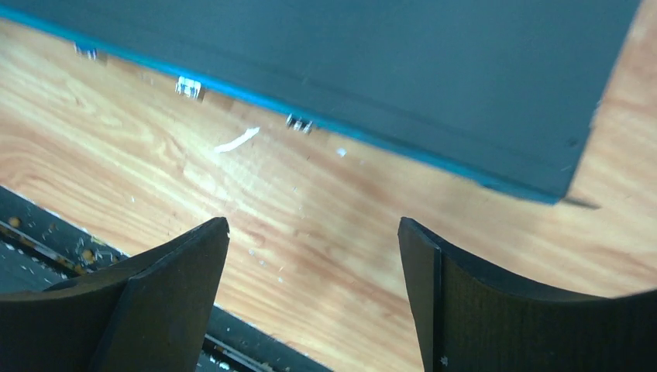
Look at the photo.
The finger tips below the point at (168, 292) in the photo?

no

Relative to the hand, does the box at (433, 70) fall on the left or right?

right

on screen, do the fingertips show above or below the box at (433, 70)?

below

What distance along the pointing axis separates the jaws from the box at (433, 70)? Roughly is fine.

3 in

